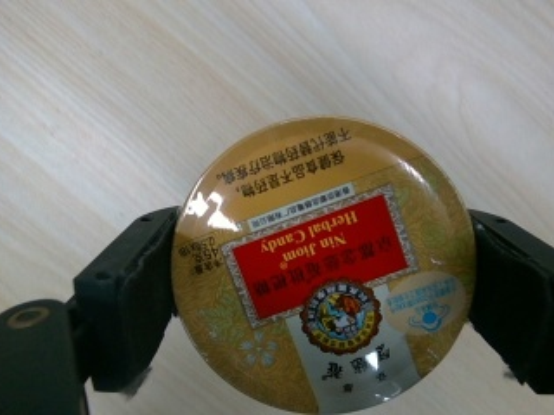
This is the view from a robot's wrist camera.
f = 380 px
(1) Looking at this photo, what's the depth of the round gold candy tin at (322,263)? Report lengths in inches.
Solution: About 2.9 inches.
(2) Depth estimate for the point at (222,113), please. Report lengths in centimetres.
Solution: About 16.3 centimetres.
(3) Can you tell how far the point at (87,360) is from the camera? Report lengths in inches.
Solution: About 2.6 inches.
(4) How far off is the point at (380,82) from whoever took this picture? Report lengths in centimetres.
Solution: About 16.4 centimetres.
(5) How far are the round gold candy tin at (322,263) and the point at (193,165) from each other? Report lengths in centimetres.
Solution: About 10.6 centimetres.
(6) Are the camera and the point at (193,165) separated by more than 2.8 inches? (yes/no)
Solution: Yes.
